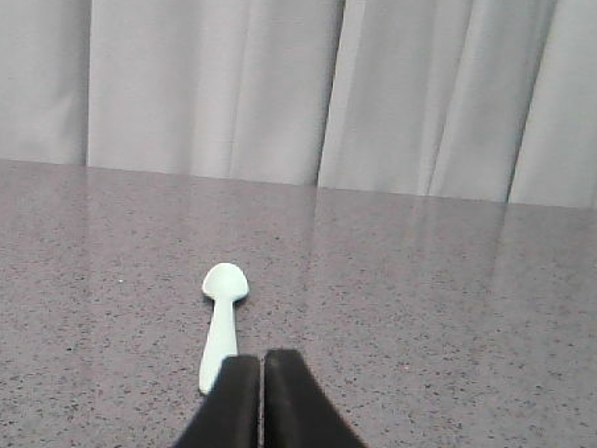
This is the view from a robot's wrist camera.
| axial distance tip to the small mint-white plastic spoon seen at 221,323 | 0.257 m |
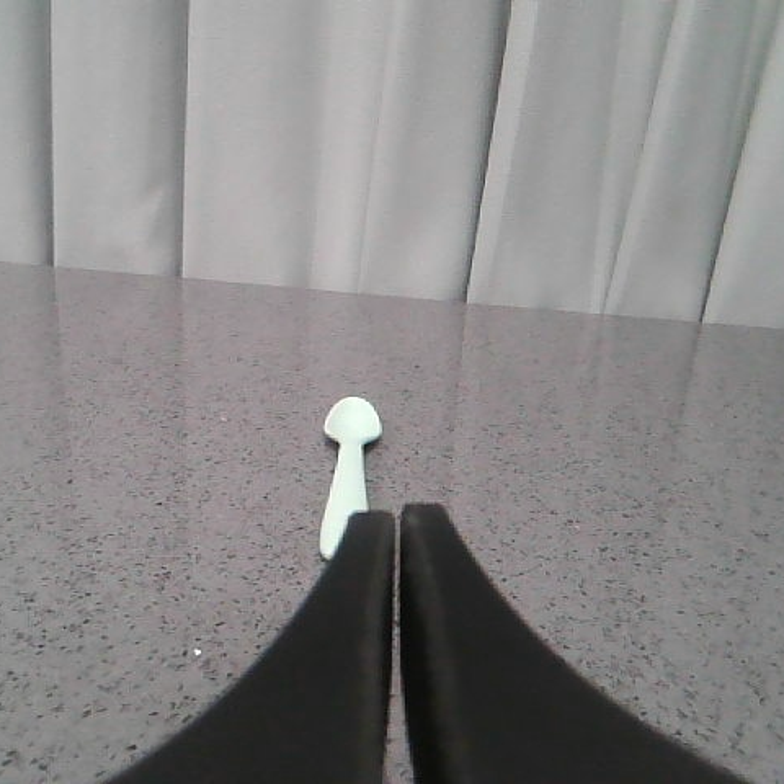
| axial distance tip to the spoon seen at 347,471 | 0.256 m |
